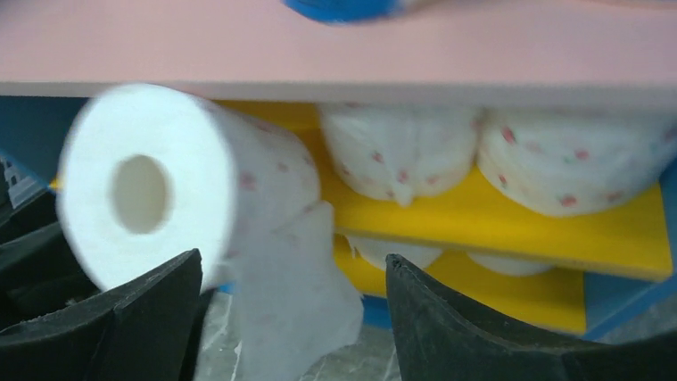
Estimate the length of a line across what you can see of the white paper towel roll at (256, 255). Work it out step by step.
Actual size ≈ 24.0 cm
Edge pixels: (75, 120), (357, 331)
Size in the image = √((357 - 75)² + (331 - 120)²) = 352 px
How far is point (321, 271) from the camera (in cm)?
25.6
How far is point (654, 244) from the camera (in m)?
0.218
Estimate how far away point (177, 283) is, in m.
0.124
